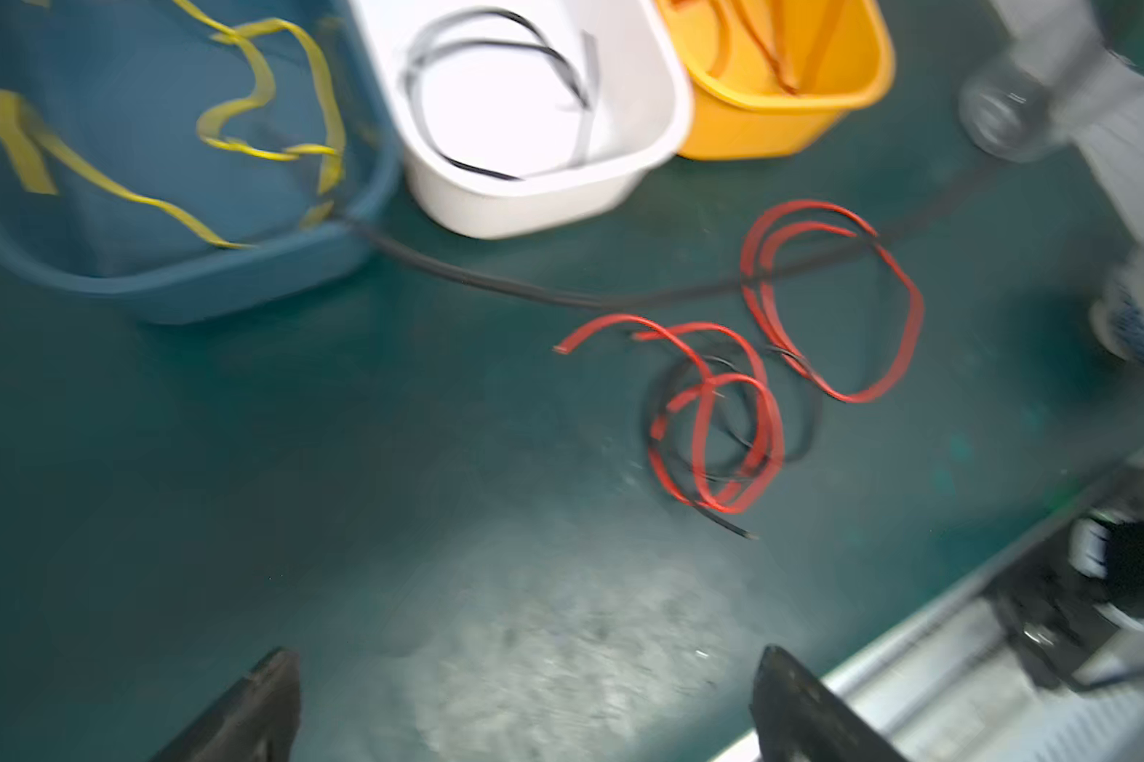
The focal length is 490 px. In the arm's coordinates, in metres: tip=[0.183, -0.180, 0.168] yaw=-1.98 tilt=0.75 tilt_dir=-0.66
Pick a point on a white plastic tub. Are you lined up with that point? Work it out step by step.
White plastic tub: at (500, 111)
Going straight down, the gripper lands at: (445, 597)
Gap right in the image ≈ 0.026 m
Gap up in the image ≈ 0.277 m
Image right, in the arm's axes = (cos(yaw), sin(yaw)) = (cos(-1.98), sin(-1.98)) = (-0.398, -0.917)
Image up, in the arm's axes = (-sin(yaw), cos(yaw)) = (0.917, -0.398)
Move = gap right × image right + gap up × image up = 0.026 × (-0.398, -0.917) + 0.277 × (0.917, -0.398) = (0.244, -0.134) m
New position = tip + move = (0.183, -0.180) + (0.244, -0.134) = (0.427, -0.314) m
Length of the move = √(0.244² + (-0.134)²) = 0.278 m
Lined up (within 0.02 m)? 0.278 ≥ 0.02, so no
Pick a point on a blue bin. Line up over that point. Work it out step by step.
Blue bin: at (107, 59)
Going straight down, the gripper lands at: (445, 597)
Gap right in the image ≈ -0.192 m
Gap up in the image ≈ 0.264 m
Image right, in the arm's axes = (cos(yaw), sin(yaw)) = (cos(-1.98), sin(-1.98)) = (-0.398, -0.917)
Image up, in the arm's axes = (-sin(yaw), cos(yaw)) = (0.917, -0.398)
Move = gap right × image right + gap up × image up = -0.192 × (-0.398, -0.917) + 0.264 × (0.917, -0.398) = (0.319, 0.071) m
New position = tip + move = (0.183, -0.180) + (0.319, 0.071) = (0.502, -0.109) m
Length of the move = √(0.319² + 0.071²) = 0.327 m
Lined up already (within 0.02 m)? 0.327 ≥ 0.02, so no
